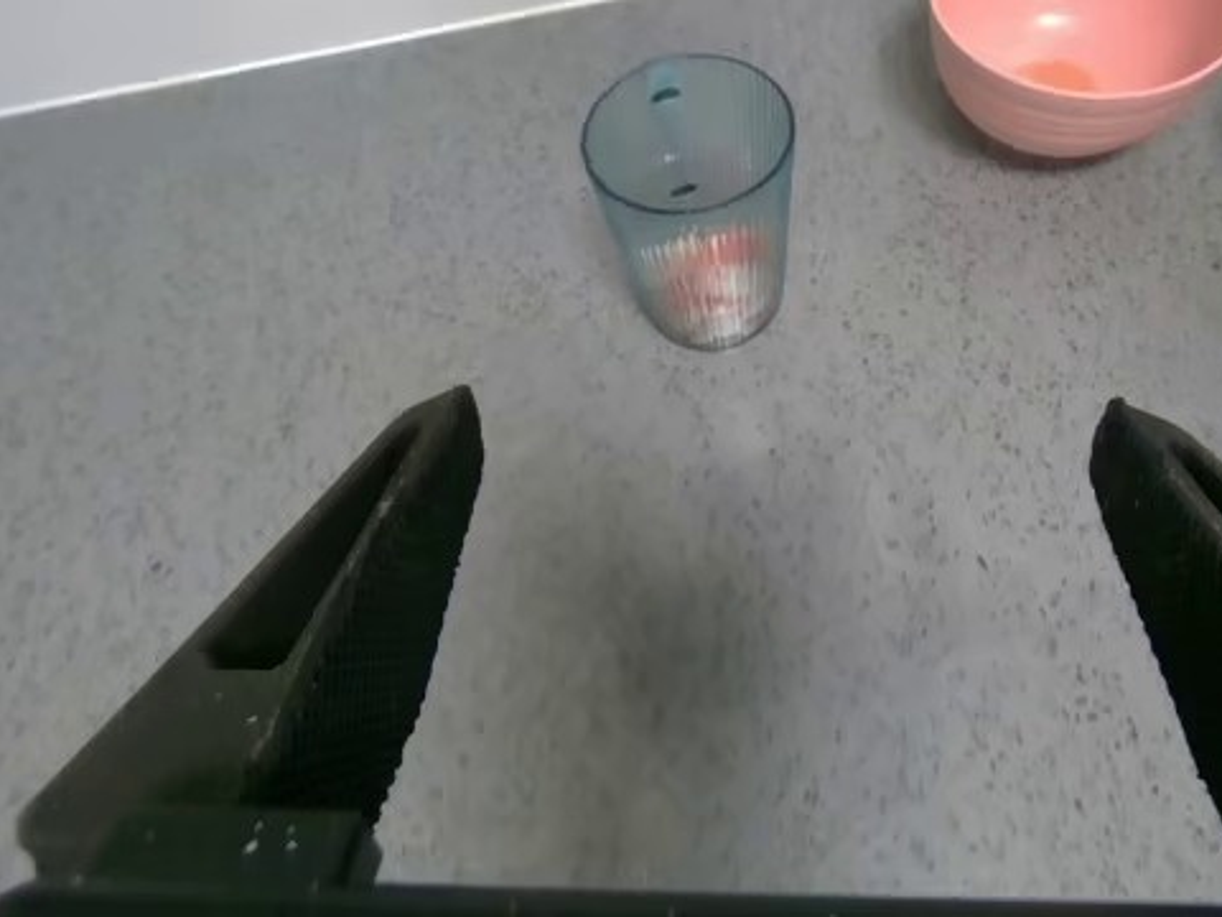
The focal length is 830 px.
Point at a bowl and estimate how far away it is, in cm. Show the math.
Pixel: (1047, 92)
Edge pixels: (943, 78), (1210, 78)
Apparent size = 1210 - 943 = 267 px
Actual size ≈ 11.5 cm
Depth = focal length * actual size / apparent size = 830 * 11.5 / 267 = 35.7 cm
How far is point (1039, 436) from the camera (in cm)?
36.9
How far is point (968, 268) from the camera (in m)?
0.411
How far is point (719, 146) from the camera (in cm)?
37.4
